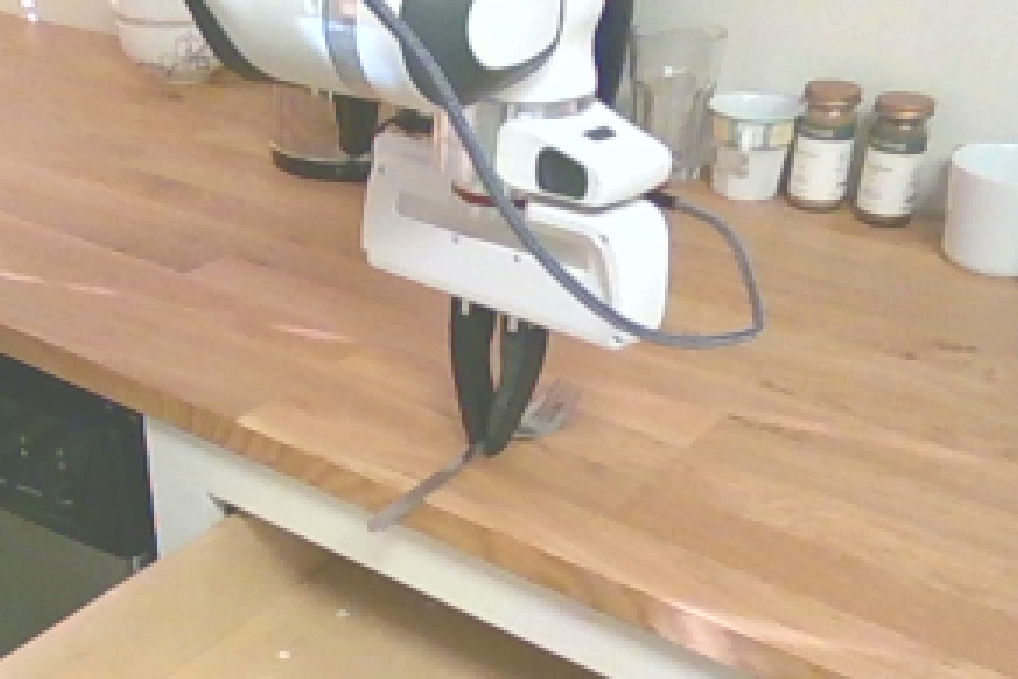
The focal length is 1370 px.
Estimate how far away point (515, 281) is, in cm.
76.4
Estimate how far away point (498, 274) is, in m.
0.772
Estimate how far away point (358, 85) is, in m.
0.658
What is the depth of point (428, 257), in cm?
80.7
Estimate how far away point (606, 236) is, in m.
0.701
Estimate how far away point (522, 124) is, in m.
0.706
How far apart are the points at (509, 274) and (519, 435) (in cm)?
10.3
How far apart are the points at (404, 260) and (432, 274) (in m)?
0.023
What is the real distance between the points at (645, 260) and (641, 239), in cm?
1.1
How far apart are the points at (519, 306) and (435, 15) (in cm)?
20.3
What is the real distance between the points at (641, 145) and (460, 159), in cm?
9.5
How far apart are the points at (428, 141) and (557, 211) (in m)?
0.117
